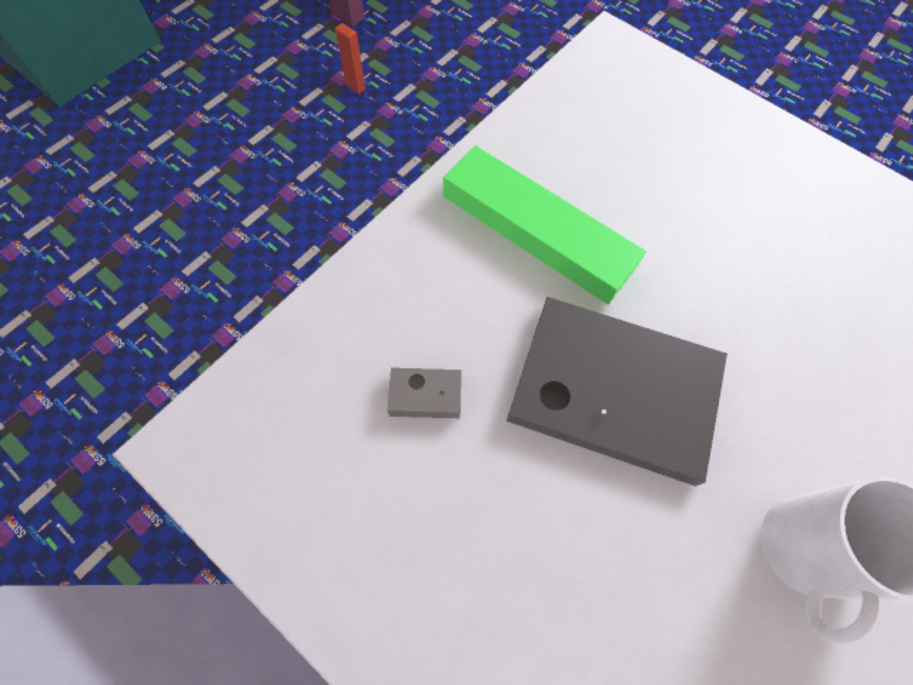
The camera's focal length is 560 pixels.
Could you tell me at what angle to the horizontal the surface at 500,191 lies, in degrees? 0
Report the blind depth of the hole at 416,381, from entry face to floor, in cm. 1
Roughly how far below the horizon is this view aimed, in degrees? 67
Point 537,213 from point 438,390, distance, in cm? 22
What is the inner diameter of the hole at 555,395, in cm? 3
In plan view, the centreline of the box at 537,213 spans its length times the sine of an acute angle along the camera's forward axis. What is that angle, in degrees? 38
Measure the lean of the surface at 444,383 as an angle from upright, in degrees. 90
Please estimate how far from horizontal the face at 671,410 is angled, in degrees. 0
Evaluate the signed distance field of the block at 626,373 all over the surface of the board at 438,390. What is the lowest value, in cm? 4
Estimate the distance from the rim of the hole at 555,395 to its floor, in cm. 2
